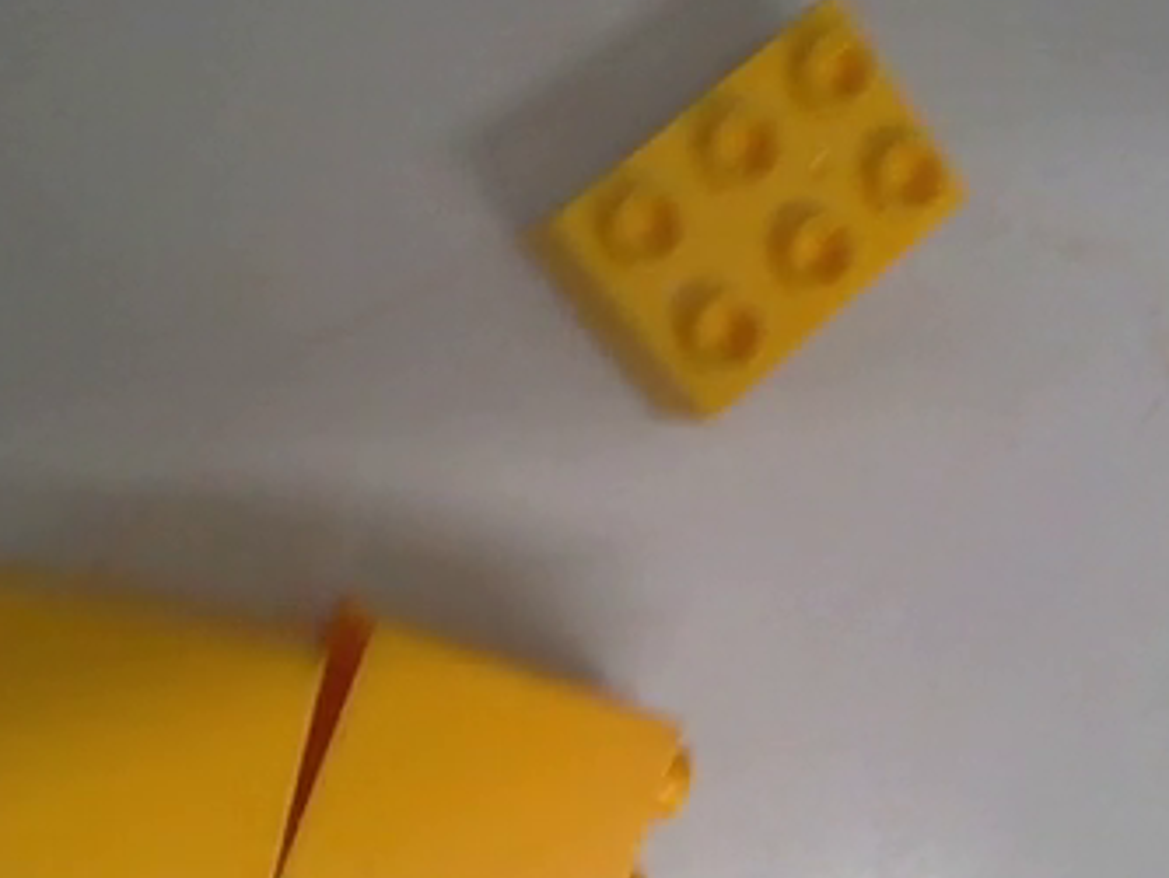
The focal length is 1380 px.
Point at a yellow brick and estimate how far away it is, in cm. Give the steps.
Pixel: (764, 211)
Opposite edges: (680, 119), (835, 308)
Span in the image = √((835 − 680)² + (308 − 119)²) = 244 px
True span ≈ 3.1 cm
Distance from the camera = focal length × true span / span in the image = 1380 × 3.1 / 244 = 17.5 cm
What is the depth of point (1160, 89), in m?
0.214
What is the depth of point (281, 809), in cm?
14.8
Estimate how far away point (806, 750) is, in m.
0.203
